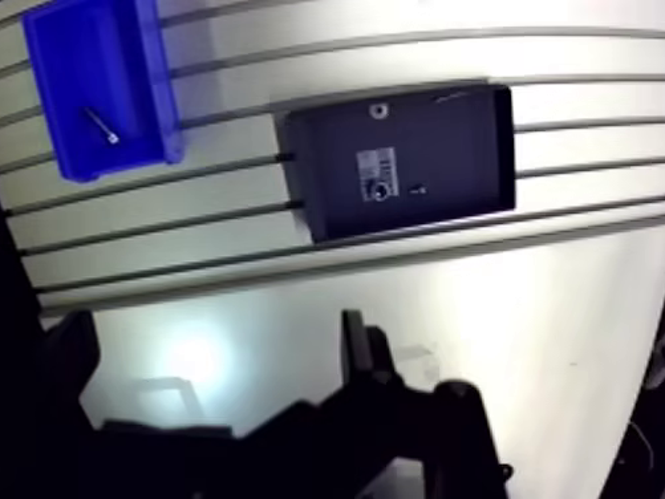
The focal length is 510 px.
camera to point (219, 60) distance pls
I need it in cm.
~43.9cm.
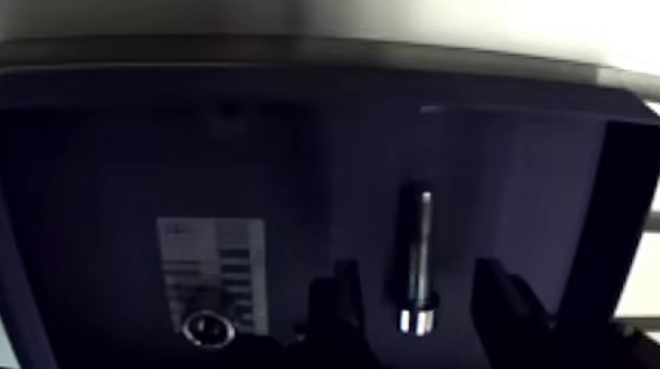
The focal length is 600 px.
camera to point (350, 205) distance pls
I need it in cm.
~18.7cm.
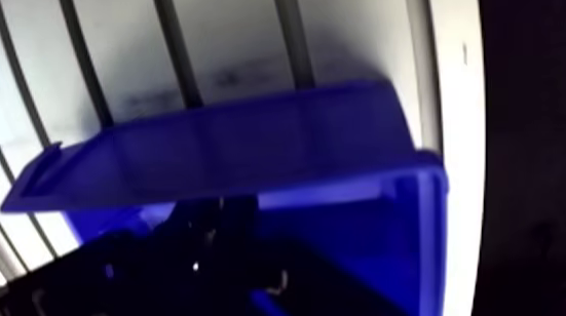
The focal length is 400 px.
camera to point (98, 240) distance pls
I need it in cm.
~12.5cm.
